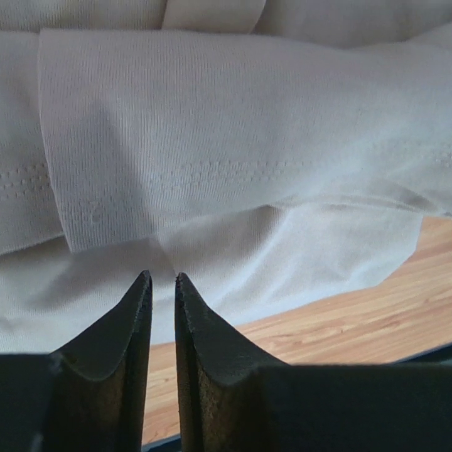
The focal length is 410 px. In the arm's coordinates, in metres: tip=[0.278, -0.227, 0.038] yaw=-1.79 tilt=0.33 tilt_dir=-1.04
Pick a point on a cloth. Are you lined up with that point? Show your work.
Cloth: pixel (227, 142)
Spot straight below the gripper: (154, 256)
Offset right in the image ≈ 0.014 m
Offset up in the image ≈ 0.060 m
Image right, in the arm's axes = (cos(yaw), sin(yaw)) = (cos(-1.79), sin(-1.79)) = (-0.217, -0.976)
Image up, in the arm's axes = (-sin(yaw), cos(yaw)) = (0.976, -0.217)
Move = offset right * image right + offset up * image up = 0.014 * (-0.217, -0.976) + 0.060 * (0.976, -0.217) = (0.056, -0.027) m
Goal = tip + move = (0.278, -0.227) + (0.056, -0.027) = (0.334, -0.254) m
Length of the move = sqrt(0.056^2 + (-0.027)^2) = 0.062 m
Lined up (within 0.02 m)? 0.062 >= 0.02, so no
